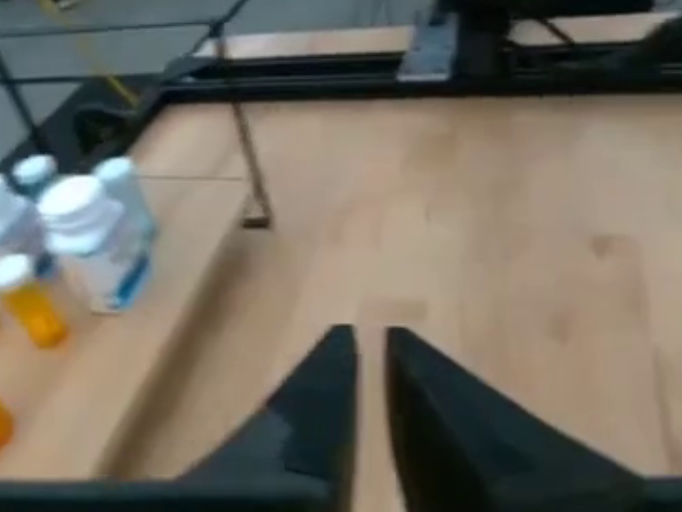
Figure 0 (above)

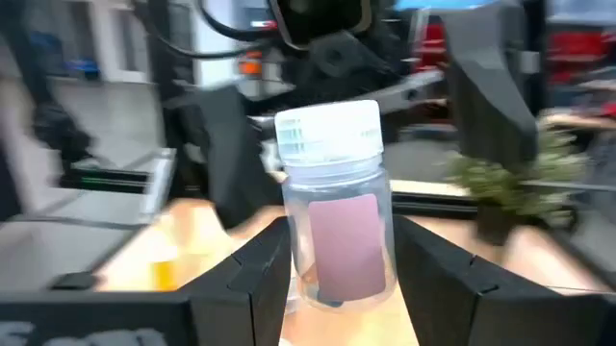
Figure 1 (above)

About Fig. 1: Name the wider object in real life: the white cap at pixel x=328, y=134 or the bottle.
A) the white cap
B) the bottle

B

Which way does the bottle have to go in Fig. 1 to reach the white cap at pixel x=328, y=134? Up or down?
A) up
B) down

A

